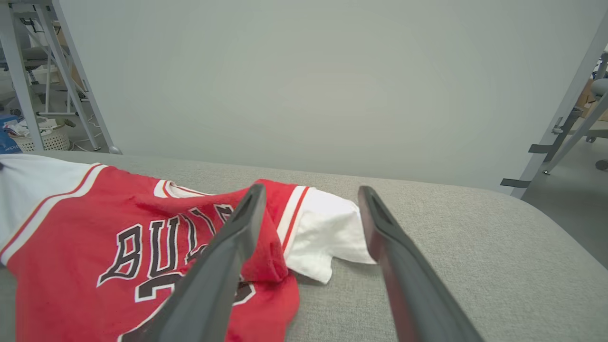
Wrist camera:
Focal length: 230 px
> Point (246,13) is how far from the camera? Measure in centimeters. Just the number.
48.5
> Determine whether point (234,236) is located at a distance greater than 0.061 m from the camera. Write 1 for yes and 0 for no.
1
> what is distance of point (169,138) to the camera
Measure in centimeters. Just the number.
69.5
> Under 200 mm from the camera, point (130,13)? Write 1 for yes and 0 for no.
0
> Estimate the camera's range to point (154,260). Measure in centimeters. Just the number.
21.5
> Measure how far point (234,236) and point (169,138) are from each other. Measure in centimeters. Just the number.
72.8
